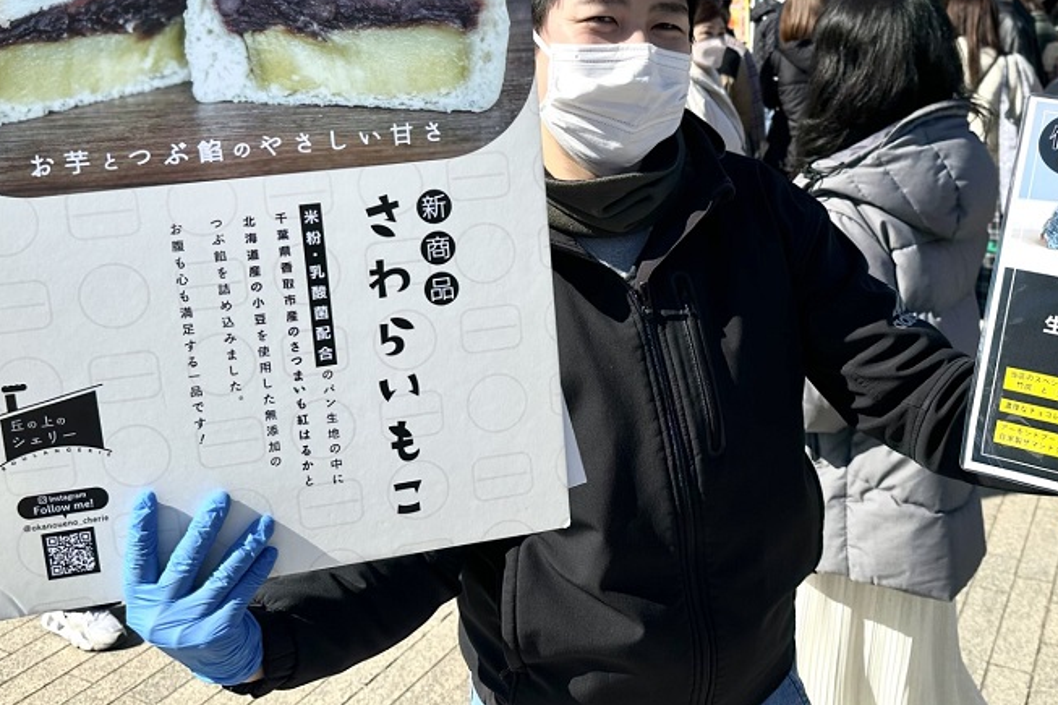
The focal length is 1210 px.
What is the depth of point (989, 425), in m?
1.103
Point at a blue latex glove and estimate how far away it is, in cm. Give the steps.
Pixel: (203, 608)
Opposite edges: (149, 490), (232, 683)
Size in pixels = √((232 − 149)² + (683 − 490)²) = 210 px
Actual size ≈ 14.8 cm
Depth = focal length × actual size / size in pixels = 1210 × 14.8 / 210 = 85.3 cm
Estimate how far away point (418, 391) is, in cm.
86.1
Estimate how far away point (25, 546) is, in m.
0.806
